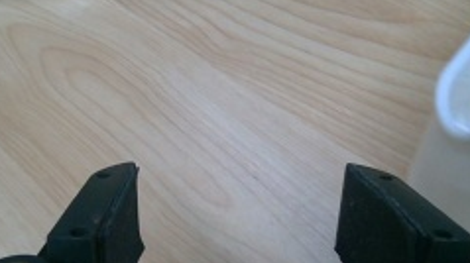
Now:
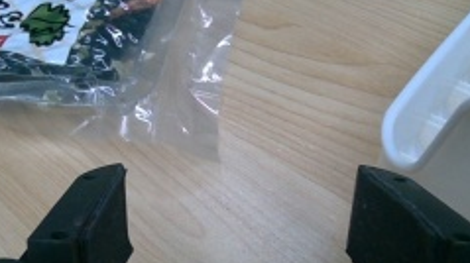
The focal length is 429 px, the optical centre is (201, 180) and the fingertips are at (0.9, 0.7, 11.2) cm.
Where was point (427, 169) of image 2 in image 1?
out of view
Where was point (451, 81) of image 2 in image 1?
out of view
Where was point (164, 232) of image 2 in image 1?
[187, 201]
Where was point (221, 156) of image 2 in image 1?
[249, 120]
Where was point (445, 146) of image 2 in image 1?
out of view
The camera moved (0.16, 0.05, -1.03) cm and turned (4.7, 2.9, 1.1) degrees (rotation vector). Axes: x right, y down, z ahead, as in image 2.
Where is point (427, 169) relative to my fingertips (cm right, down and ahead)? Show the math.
Same point in image 1: out of view, so can't triangulate
Estimated depth ≈ 8.6 cm
Right of the camera = (x − centre x) × depth ÷ focal length = (427 − 201) × 8.6 ÷ 429 = 4.5 cm
Down from the camera = (y − centre y) × depth ÷ focal length = (169 − 180) × 8.6 ÷ 429 = -0.2 cm
From the fingertips = (right, down, depth) − fingertips = (4.5, -0.2, 8.6) − (0.9, 0.7, 11.2) = (3.6, -0.9, -2.6) cm
Would closing now pinch that exact spot? maybe
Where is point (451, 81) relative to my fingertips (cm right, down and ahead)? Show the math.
Same point in image 1: out of view, so can't triangulate
Estimated depth ≈ 16.6 cm
Right of the camera = (x − centre x) × depth ÷ focal length = (451 − 201) × 16.6 ÷ 429 = 9.7 cm
Down from the camera = (y − centre y) × depth ÷ focal length = (81 − 180) × 16.6 ÷ 429 = -3.8 cm
From the fingertips = (right, down, depth) − fingertips = (9.7, -3.8, 16.6) − (0.9, 0.7, 11.2) = (8.8, -4.5, 5.4) cm
Would closing now pinch that exact spot? no
